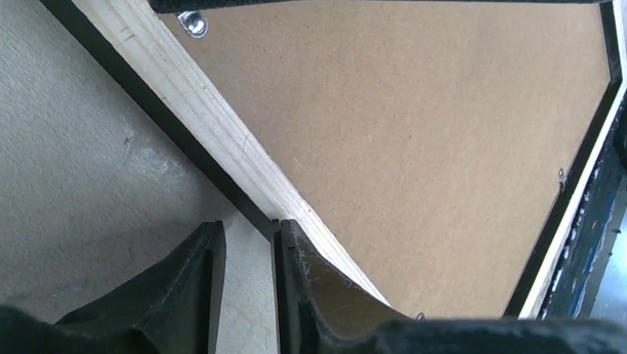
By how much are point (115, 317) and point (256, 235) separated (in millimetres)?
100

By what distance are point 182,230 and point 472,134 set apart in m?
0.178

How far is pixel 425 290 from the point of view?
0.246 m

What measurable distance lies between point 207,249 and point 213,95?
0.044 metres

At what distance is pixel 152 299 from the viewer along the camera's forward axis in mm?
80

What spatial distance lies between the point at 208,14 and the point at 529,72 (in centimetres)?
23.7

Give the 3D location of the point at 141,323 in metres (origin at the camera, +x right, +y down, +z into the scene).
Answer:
(-0.026, 0.022, 0.064)

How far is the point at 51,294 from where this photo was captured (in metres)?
0.119

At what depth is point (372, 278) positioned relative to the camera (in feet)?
0.692

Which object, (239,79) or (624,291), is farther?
(624,291)

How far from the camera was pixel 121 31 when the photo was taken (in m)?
0.103

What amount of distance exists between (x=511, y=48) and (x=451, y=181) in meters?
0.095

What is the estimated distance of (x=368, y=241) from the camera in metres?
0.204

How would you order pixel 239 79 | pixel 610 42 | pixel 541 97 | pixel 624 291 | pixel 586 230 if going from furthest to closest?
pixel 624 291 → pixel 586 230 → pixel 610 42 → pixel 541 97 → pixel 239 79

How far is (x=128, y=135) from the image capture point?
12.6 centimetres

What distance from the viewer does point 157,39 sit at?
0.359 ft

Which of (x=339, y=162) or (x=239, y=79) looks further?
(x=339, y=162)

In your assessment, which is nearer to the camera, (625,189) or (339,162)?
(339,162)

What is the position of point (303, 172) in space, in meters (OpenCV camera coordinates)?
(-0.004, -0.002, 0.170)

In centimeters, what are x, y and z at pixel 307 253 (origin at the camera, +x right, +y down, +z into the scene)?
(-0.2, 1.9, 11.1)

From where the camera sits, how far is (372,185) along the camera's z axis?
0.200 m

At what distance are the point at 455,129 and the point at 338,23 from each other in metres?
0.103

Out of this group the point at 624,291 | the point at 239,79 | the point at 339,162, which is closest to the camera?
the point at 239,79
